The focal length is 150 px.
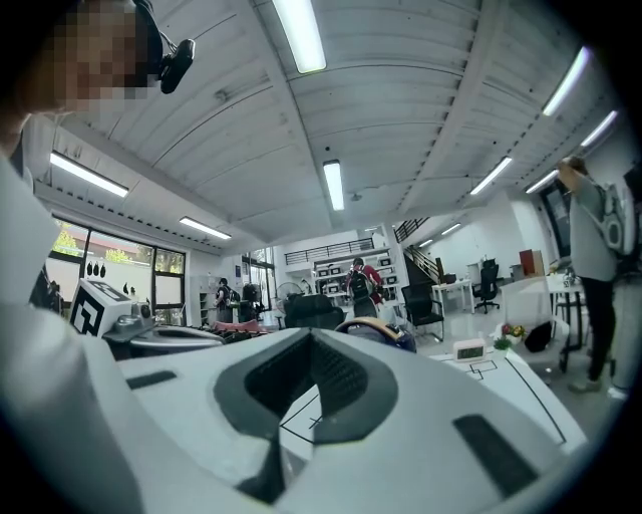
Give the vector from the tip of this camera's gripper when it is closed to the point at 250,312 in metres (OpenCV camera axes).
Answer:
(-2.216, 1.968, 4.894)

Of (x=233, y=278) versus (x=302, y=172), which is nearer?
(x=302, y=172)

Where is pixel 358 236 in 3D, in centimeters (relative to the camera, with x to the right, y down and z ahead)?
(151.1, -64.7, 485.9)

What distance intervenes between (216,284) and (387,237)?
15.631ft

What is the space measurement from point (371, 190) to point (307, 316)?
260.7 centimetres

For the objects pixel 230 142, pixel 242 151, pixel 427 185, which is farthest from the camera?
pixel 427 185

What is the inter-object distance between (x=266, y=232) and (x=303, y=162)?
2498mm

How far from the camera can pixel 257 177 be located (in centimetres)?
202.1

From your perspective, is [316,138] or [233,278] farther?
[233,278]

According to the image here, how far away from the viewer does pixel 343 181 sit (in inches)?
94.39

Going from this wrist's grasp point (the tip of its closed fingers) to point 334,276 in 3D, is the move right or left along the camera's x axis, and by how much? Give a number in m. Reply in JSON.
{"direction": "right", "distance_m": 0.499}

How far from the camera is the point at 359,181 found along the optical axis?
2425 mm

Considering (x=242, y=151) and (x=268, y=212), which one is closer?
(x=242, y=151)

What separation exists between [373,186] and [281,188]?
1694 millimetres

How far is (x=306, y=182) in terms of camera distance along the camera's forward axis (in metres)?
2.311

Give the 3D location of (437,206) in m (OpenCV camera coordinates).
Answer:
(3.410, -1.356, 3.340)

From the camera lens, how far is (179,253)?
11.296 ft

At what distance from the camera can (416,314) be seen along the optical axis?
2129 mm

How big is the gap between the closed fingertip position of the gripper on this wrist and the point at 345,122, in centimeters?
202.6

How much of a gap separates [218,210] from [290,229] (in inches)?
75.66

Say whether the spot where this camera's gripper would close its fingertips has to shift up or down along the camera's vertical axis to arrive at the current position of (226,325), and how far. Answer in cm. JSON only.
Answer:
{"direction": "down", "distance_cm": 96.7}

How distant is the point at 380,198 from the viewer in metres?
3.028

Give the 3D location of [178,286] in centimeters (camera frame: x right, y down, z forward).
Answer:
(-366.3, 83.4, 328.5)

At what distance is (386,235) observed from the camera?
11.699ft

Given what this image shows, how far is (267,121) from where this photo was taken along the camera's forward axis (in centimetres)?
123.7

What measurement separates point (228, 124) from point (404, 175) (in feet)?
9.112

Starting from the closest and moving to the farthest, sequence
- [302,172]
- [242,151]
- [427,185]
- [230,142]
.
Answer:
1. [230,142]
2. [242,151]
3. [302,172]
4. [427,185]
